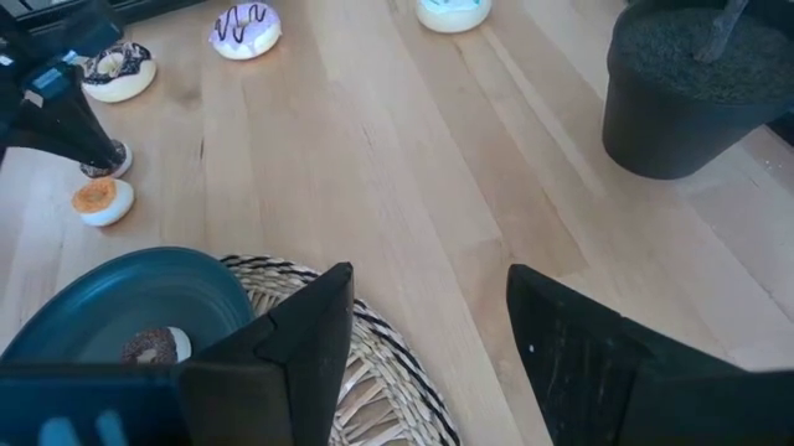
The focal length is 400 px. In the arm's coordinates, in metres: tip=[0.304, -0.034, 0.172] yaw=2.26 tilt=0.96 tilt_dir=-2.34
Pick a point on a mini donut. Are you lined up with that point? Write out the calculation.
Mini donut: at (103, 200)
Where the gripper would land, going straight down: (457, 407)
Gap right in the picture ~ -0.311 m
Gap up in the picture ~ 0.178 m
Picture right, in the arm's axes = (cos(yaw), sin(yaw)) = (cos(2.26), sin(2.26)) = (-0.636, 0.772)
Picture up, in the arm's axes = (-sin(yaw), cos(yaw)) = (-0.772, -0.636)
Move = gap right * picture right + gap up * picture up = -0.311 * (-0.636, 0.772) + 0.178 * (-0.772, -0.636) = (0.060, -0.353) m
Goal = tip + move = (0.304, -0.034) + (0.060, -0.353) = (0.364, -0.387) m
Length of the move = sqrt(0.060**2 + (-0.353)**2) = 0.358 m
Lined up (within 0.02 m)? 0.358 >= 0.02, so no
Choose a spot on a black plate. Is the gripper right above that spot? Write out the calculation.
Black plate: at (164, 286)
Where the gripper would land, going straight down: (457, 407)
Gap right in the picture ~ -0.219 m
Gap up in the picture ~ 0.086 m
Picture right, in the arm's axes = (cos(yaw), sin(yaw)) = (cos(2.26), sin(2.26)) = (-0.636, 0.772)
Picture up, in the arm's axes = (-sin(yaw), cos(yaw)) = (-0.772, -0.636)
Move = gap right * picture right + gap up * picture up = -0.219 * (-0.636, 0.772) + 0.086 * (-0.772, -0.636) = (0.073, -0.224) m
Goal = tip + move = (0.304, -0.034) + (0.073, -0.224) = (0.377, -0.258) m
Length of the move = sqrt(0.073**2 + (-0.224)**2) = 0.236 m
Lined up (within 0.02 m)? 0.236 >= 0.02, so no
